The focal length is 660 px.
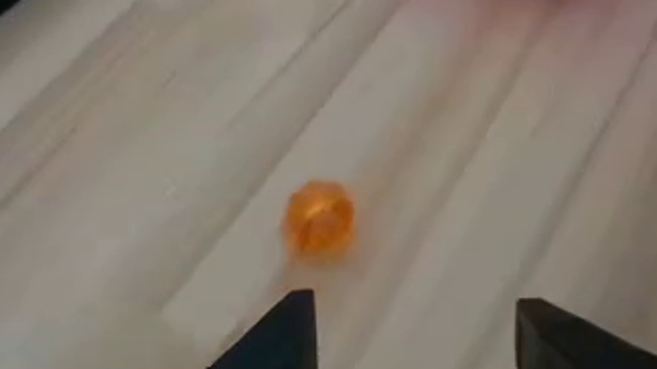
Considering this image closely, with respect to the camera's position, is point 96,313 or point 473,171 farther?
point 473,171

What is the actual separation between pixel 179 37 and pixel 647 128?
18.0 cm

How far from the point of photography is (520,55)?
25.4cm

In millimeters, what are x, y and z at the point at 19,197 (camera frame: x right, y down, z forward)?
(-100, 5, 225)

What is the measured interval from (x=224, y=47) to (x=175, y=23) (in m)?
0.023

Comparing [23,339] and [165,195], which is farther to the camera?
[165,195]

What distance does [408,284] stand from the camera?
204 millimetres

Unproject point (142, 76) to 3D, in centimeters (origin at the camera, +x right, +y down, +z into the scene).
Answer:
(-6.7, -3.9, 25.2)

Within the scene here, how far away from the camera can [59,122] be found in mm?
241

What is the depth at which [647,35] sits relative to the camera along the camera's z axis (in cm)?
25.8

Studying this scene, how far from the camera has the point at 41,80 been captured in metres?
0.251

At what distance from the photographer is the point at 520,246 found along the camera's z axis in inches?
8.25

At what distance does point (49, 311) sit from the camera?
203 mm

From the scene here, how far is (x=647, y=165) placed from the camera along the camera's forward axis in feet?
0.738

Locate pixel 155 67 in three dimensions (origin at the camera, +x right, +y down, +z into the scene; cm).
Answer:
(-6.3, -4.3, 25.3)

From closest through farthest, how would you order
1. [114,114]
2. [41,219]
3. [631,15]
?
[41,219] < [114,114] < [631,15]

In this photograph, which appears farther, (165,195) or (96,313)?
(165,195)

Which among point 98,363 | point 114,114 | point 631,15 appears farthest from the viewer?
point 631,15

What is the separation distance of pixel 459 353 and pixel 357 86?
0.107 meters

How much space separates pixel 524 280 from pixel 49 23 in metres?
0.202

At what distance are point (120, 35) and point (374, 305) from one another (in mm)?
146

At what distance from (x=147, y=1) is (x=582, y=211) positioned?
0.611 ft

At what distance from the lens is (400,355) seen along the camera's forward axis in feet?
0.629
